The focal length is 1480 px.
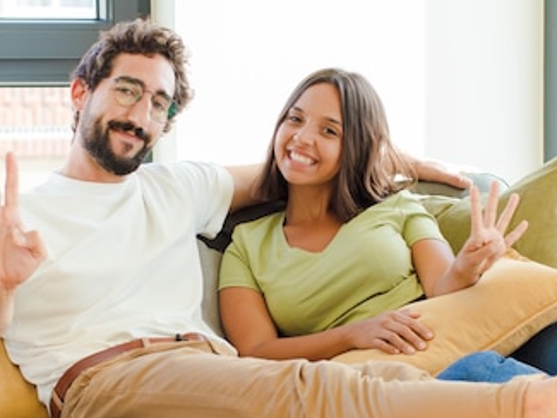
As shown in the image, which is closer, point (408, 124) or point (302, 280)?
point (302, 280)

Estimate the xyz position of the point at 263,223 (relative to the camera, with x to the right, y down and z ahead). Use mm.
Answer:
(-31, 29, 2968)

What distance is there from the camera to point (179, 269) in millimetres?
2839

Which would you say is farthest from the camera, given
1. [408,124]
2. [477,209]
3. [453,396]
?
[408,124]

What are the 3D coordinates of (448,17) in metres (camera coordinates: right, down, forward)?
(0.48, -0.54, 4.11)

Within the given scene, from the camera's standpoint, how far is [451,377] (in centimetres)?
242

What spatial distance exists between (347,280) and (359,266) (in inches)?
1.4

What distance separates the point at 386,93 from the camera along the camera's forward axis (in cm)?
403

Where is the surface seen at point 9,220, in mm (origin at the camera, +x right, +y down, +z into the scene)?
(-423, 17, 2358)

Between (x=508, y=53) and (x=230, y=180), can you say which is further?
(x=508, y=53)

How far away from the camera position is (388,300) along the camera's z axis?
2.82 metres

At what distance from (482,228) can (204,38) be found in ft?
4.65

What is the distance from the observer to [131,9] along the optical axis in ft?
12.8

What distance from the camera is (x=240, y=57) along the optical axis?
3872mm

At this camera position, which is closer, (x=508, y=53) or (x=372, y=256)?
(x=372, y=256)

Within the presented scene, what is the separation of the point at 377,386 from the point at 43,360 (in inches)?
26.7

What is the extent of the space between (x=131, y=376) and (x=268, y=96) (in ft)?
5.07

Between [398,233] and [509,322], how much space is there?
36 cm

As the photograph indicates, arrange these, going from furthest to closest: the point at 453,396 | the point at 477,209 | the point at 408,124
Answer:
1. the point at 408,124
2. the point at 477,209
3. the point at 453,396

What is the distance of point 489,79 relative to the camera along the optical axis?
13.7ft

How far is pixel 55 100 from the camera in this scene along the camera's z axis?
3862 millimetres

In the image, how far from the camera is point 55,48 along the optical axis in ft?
12.5

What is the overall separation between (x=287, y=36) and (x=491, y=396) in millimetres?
1949
